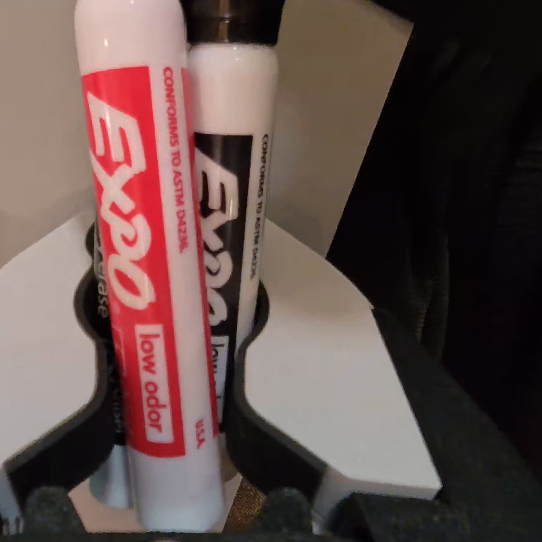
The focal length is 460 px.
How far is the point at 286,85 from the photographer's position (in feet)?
0.493

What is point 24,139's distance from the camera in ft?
0.425

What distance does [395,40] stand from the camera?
15.7 centimetres

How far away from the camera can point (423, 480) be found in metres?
0.070

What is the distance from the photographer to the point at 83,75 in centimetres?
6.5

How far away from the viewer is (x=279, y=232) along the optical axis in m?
0.123

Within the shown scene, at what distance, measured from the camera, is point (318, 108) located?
0.510 ft

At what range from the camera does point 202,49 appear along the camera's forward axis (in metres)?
0.072

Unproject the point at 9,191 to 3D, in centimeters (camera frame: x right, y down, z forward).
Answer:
(-8.4, -2.6, 13.2)

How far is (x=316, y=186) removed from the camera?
163 millimetres

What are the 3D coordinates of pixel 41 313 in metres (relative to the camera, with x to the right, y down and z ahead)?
(-0.046, 0.008, 0.084)
